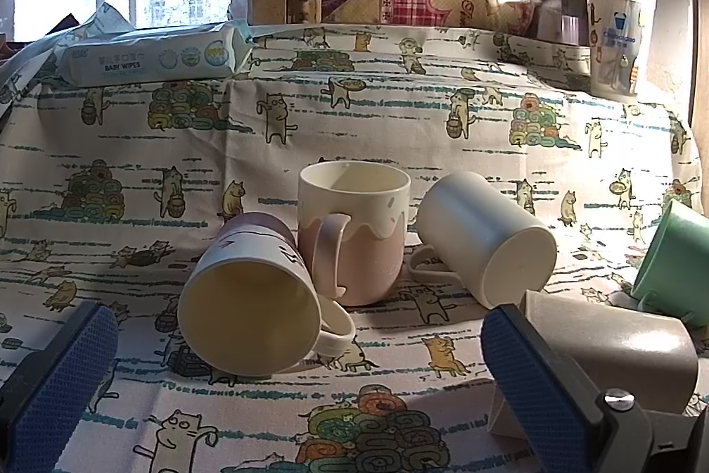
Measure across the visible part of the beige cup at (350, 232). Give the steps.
Real size ≈ 7.5 cm
Opposite edges: (299, 229), (404, 236)
Apparent size = √((404 - 299)² + (236 - 229)²) = 105 px
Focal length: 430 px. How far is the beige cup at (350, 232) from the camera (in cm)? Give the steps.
Distance from the camera = focal length · real size / apparent size = 430 · 7.5 / 105 = 30.7 cm
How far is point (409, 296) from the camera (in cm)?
32.1
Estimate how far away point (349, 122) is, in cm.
43.5
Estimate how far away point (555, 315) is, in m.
0.171
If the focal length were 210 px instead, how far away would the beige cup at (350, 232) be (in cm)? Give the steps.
Distance from the camera = focal length · real size / apparent size = 210 · 7.5 / 105 = 15.0 cm
